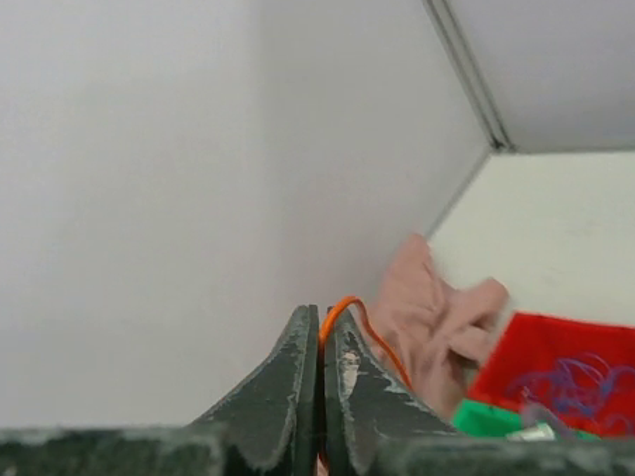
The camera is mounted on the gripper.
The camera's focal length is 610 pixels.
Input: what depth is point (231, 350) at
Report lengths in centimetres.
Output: Approximately 79.9 cm.
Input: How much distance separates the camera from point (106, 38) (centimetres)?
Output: Approximately 67.5 cm.
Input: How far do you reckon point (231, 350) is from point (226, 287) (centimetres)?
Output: Approximately 8.4 cm.
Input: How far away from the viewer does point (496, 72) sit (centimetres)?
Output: Approximately 102.3 cm.
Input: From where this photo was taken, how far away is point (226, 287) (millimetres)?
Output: Approximately 791 mm.
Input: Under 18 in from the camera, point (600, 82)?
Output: No.
